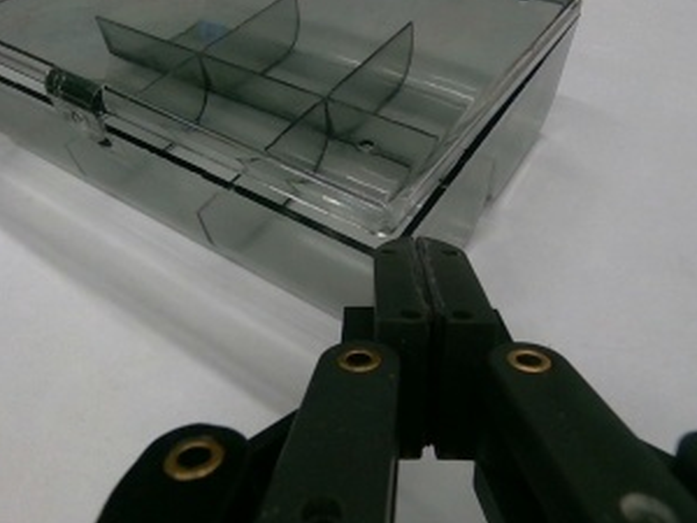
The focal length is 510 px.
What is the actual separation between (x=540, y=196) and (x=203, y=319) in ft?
0.380

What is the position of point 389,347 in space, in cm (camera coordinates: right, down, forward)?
(0.6, 1.2, 6.8)

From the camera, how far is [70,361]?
0.464 ft

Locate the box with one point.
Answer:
(266, 89)

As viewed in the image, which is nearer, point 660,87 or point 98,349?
point 98,349

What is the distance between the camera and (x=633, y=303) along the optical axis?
0.140 m

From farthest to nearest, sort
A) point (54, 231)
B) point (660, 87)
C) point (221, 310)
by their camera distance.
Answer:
point (660, 87)
point (54, 231)
point (221, 310)

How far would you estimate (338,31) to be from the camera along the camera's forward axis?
8.61 inches

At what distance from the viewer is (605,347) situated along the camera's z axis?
0.434ft

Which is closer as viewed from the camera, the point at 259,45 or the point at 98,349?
the point at 98,349

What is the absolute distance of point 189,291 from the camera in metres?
0.154

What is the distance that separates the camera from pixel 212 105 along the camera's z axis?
0.643 ft

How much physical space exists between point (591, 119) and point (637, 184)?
38 millimetres

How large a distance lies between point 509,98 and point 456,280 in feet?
0.185

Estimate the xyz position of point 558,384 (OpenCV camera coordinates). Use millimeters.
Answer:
(26, 15, 61)

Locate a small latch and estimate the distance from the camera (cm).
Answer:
(80,94), 12.1 cm

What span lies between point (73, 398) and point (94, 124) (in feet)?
0.231

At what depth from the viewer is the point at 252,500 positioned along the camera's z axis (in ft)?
0.181

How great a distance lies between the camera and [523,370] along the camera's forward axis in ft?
0.208
